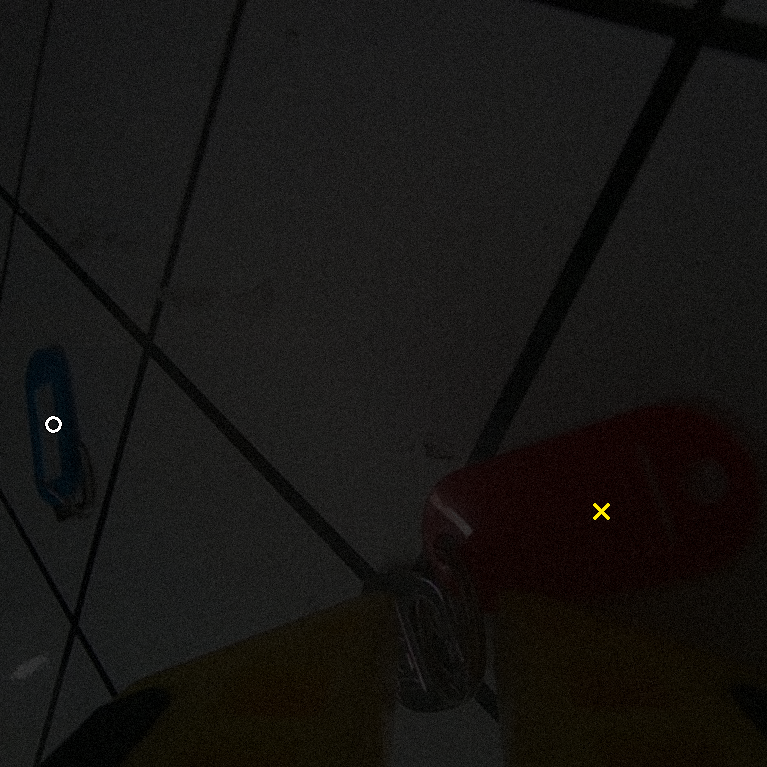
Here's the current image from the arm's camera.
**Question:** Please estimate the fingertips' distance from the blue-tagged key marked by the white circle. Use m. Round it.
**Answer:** 0.16

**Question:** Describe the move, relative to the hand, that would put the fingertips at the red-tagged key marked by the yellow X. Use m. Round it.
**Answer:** 0.02 right / 0.02 up / 0.00 forward

